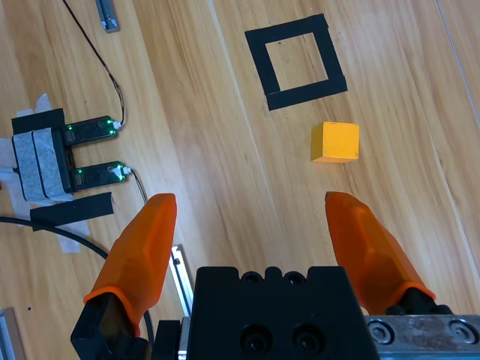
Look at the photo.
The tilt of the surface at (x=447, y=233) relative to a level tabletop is 0°.
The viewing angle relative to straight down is 7°.
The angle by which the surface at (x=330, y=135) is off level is 1°.
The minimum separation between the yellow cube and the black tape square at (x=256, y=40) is 0.039 m.
